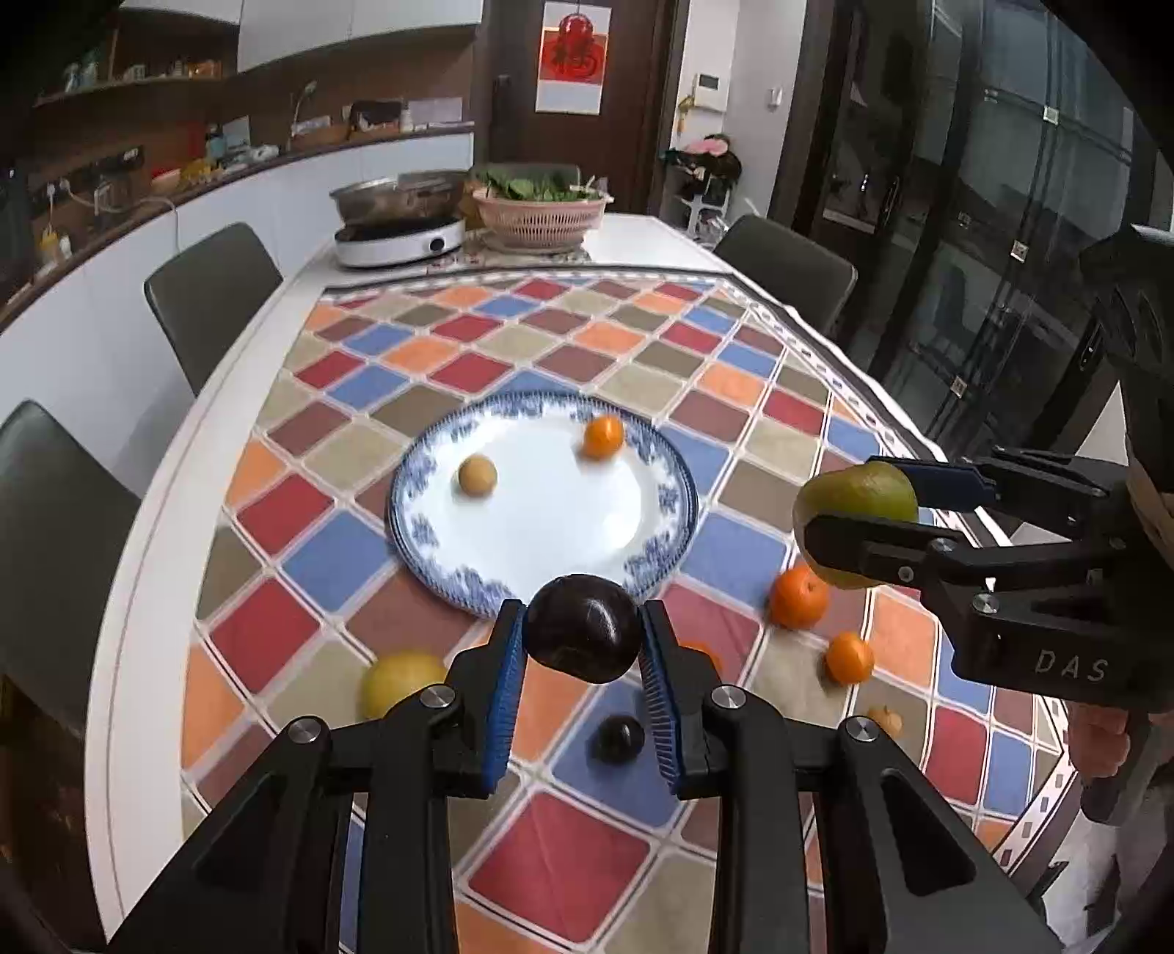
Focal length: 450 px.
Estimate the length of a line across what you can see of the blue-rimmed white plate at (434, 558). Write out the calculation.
Actual span ≈ 22.0 cm
Opposite edges: (386, 519), (693, 478)
Span in pixels = √((693 - 386)² + (519 - 478)²) = 310 px
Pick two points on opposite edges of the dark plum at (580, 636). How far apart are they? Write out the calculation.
Actual span ≈ 2.6 cm
Opposite edges: (567, 673), (602, 578)
Span in pixels = √((602 - 567)² + (673 - 578)²) = 101 px
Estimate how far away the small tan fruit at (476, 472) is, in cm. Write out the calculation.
Actual span ≈ 3.2 cm
Opposite edges: (476, 453), (476, 499)
Span in pixels = 499 - 453 = 46 px
Distance from the camera = focal length · actual span / span in pixels = 450 · 3.2 / 46 = 31.3 cm
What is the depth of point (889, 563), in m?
0.104
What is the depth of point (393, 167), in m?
1.324
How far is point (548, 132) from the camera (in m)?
1.703
